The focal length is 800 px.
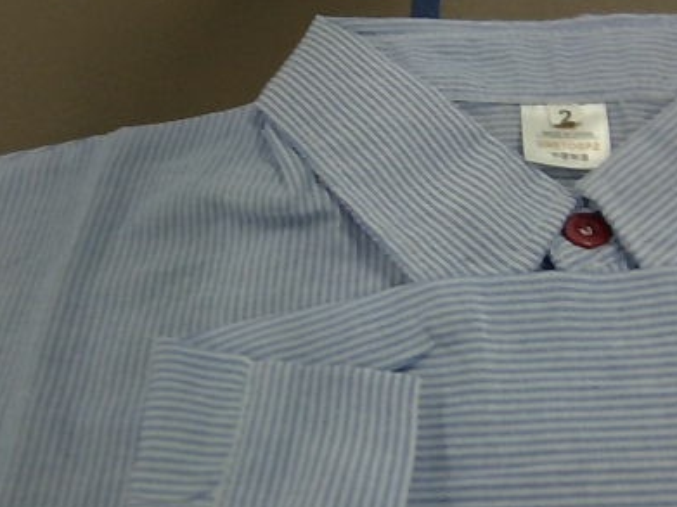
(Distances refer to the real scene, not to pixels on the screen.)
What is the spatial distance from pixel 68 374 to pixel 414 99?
0.128m

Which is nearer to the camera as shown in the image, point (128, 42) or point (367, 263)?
point (367, 263)

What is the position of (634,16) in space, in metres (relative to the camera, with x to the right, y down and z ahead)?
(0.096, -0.077, 0.257)

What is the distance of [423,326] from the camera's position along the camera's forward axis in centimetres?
21.0

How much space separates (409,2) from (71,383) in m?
0.168

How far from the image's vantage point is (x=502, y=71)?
0.254 metres

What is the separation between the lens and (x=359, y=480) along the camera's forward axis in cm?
19.4

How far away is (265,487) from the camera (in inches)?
7.75

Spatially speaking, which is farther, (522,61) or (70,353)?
(522,61)

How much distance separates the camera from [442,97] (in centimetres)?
24.4

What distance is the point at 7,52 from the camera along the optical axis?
29.2 cm

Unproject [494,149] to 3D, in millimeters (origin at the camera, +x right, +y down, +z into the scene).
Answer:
(47, -31, 238)

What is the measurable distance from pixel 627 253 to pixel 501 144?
5.0 cm

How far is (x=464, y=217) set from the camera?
0.226m

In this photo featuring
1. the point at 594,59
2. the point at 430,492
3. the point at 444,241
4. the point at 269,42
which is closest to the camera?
the point at 430,492

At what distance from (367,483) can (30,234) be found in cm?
13.1

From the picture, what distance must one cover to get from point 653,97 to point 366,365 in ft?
0.401

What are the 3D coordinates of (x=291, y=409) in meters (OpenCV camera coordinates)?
(-0.012, 0.039, 0.204)

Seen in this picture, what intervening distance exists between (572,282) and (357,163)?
0.234 ft

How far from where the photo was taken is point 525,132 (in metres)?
0.241

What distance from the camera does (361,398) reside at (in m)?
0.203

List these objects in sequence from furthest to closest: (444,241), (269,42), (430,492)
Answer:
(269,42), (444,241), (430,492)
